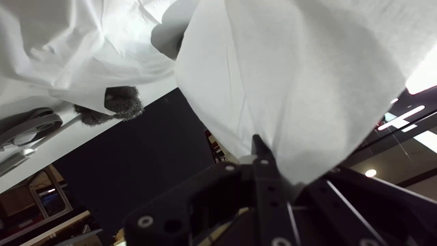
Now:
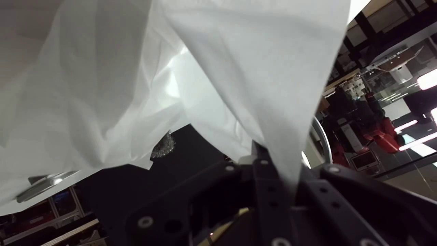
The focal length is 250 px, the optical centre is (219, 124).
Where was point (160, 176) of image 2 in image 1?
[140, 152]
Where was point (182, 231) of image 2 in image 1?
on the gripper
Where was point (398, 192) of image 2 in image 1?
on the gripper
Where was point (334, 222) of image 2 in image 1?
on the gripper
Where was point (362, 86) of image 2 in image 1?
hidden
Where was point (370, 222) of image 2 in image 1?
on the gripper
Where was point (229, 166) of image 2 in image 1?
on the gripper
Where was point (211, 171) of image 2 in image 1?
on the gripper
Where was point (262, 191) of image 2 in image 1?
on the gripper
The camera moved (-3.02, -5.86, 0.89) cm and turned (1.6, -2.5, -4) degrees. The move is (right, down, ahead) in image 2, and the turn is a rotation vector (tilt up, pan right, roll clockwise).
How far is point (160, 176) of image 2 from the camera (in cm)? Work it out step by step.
Match in image 1: (140, 152)
Lens distortion: small
Corrected for the turn = (140, 152) rotated by (-1.6, 2.5, 4) degrees = (150, 154)
Shift in y = 154 - 176 = -22 px
Pixels from centre = 154 - 124 = 30 px
Depth = (focal length * move down - pixels from centre * move ahead) / shift = (250 * (-5.86) - 30 * 0.89) / (-22) = (-1465 - 26.7) / (-22) = -1491.7 / (-22) = 67.8 cm
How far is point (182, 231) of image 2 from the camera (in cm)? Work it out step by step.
Match in image 1: it moves with the camera, so can't triangulate
Depth ~ 8.7 cm
